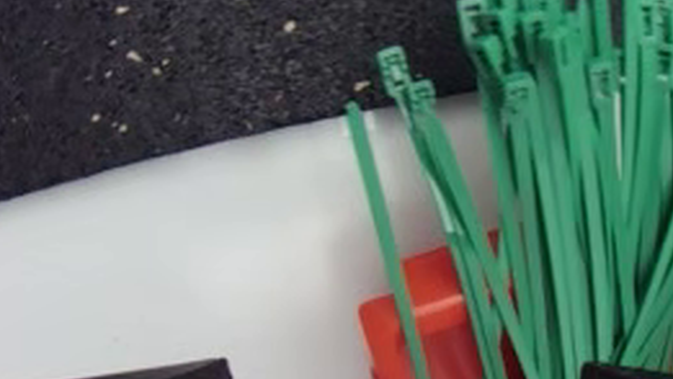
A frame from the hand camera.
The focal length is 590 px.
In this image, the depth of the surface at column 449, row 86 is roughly 24 cm.
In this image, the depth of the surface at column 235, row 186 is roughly 24 cm.
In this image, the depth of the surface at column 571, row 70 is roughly 15 cm.
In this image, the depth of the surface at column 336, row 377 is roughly 26 cm.
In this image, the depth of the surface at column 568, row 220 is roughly 17 cm.
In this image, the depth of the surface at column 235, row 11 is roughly 23 cm.
